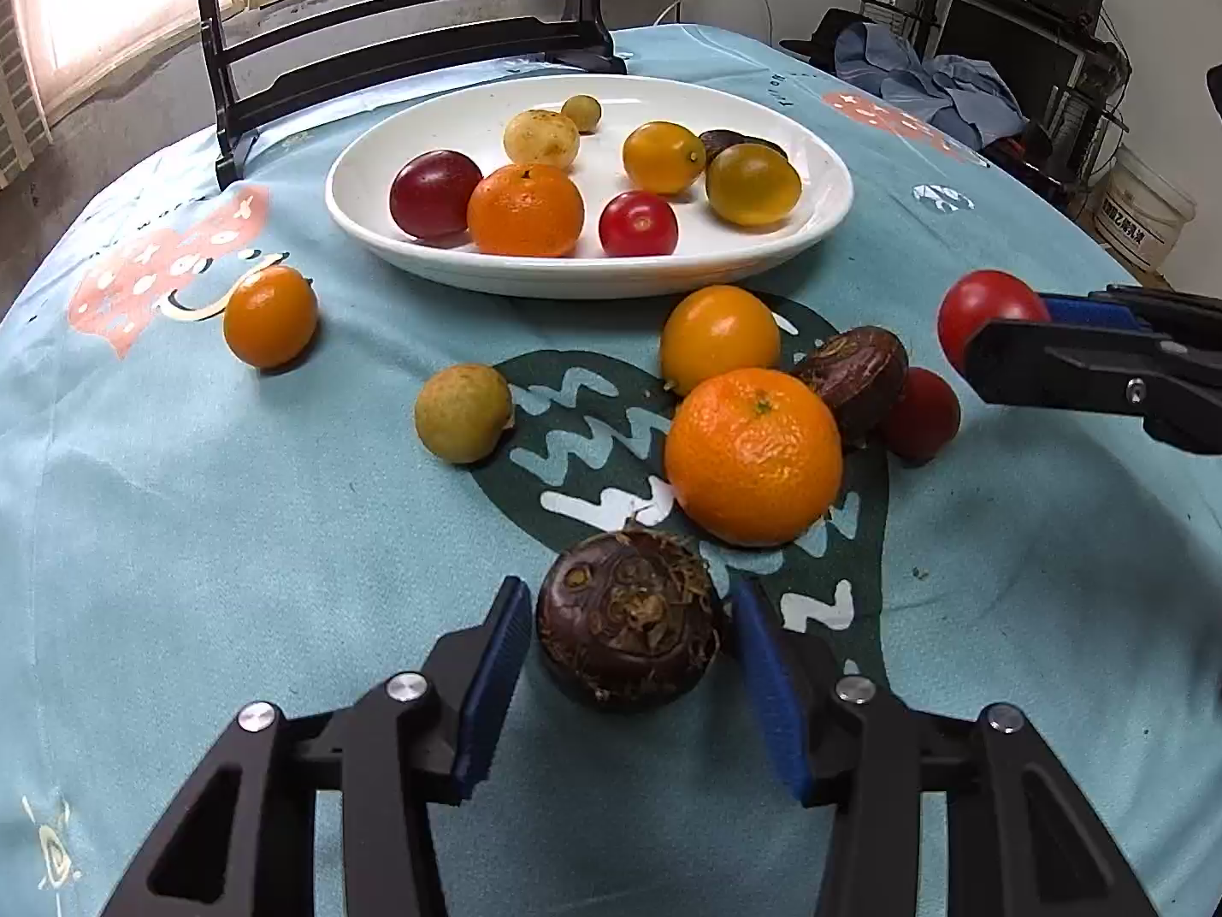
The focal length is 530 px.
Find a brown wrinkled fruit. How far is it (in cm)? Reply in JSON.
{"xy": [627, 615], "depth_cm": 10.5}
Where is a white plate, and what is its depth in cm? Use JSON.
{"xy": [465, 121], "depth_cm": 27.3}
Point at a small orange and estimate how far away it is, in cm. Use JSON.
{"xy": [270, 314], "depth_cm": 15.0}
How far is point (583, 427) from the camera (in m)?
0.154
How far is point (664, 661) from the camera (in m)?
0.101
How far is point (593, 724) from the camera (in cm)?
10.8
